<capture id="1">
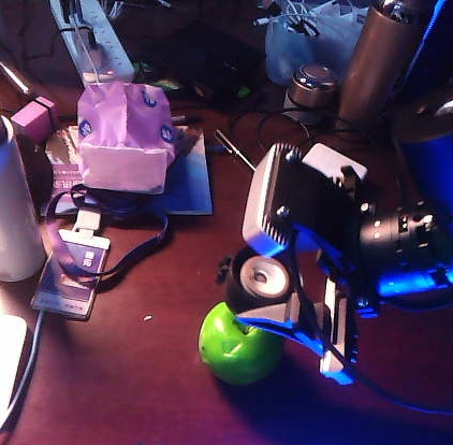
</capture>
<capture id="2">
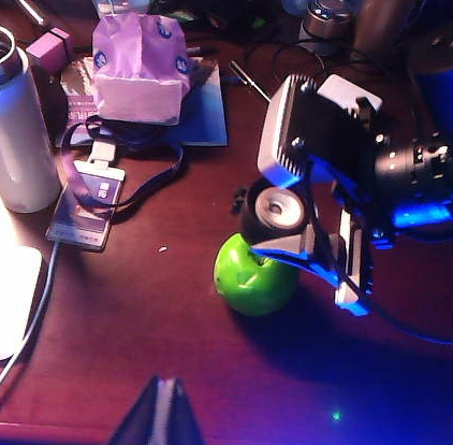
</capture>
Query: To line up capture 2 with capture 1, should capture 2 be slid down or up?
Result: Down.
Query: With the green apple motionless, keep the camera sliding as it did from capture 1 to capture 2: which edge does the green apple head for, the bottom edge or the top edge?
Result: The top edge.
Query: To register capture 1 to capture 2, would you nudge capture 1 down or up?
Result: Up.
